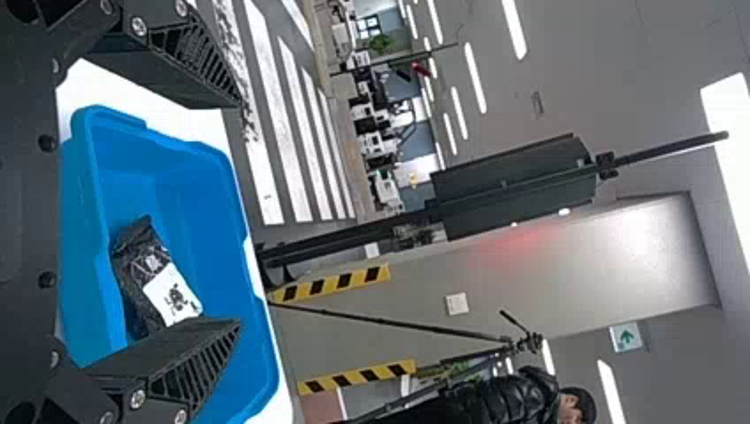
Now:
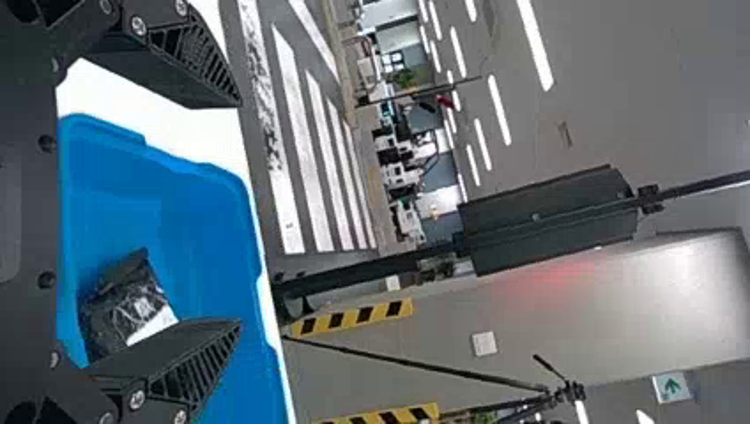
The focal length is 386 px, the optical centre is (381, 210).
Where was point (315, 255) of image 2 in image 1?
[295, 225]
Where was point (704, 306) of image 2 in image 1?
[655, 263]
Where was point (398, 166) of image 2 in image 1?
[376, 136]
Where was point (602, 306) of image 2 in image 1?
[565, 266]
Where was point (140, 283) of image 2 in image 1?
[148, 243]
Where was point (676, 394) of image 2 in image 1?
[630, 344]
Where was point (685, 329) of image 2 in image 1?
[638, 284]
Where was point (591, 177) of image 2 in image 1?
[555, 145]
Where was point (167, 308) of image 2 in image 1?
[171, 264]
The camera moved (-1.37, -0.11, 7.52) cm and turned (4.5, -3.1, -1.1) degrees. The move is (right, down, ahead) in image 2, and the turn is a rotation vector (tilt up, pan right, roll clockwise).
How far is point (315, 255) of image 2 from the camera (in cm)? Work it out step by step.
Same point in image 1: (295, 225)
Lens distortion: small
Without the rotation = (295, 225) rotated by (-4.5, 3.1, 1.1) degrees = (316, 254)
Disparity in x = 316 − 315 = 1 px, too small to triangulate
Estimated depth ≈ 335.6 cm
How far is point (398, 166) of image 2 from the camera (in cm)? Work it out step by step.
Same point in image 1: (376, 136)
Lens distortion: small
Without the rotation = (376, 136) rotated by (-4.5, 3.1, 1.1) degrees = (398, 167)
Disparity in y = 167 − 166 = 1 px, too small to triangulate
Estimated depth ≈ 787.1 cm
